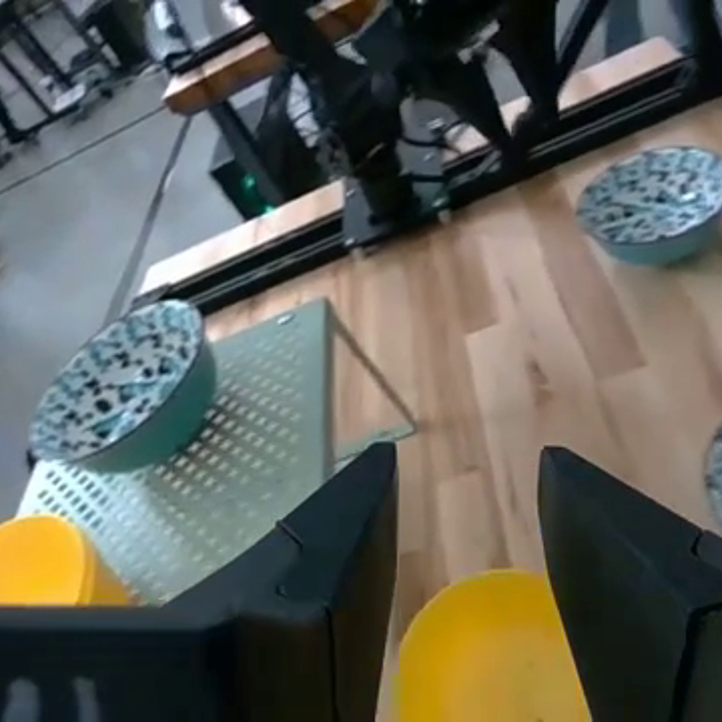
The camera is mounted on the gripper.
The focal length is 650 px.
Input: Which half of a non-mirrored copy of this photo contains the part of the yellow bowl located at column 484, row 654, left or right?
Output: Right
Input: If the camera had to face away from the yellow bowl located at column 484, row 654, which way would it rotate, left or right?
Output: Left
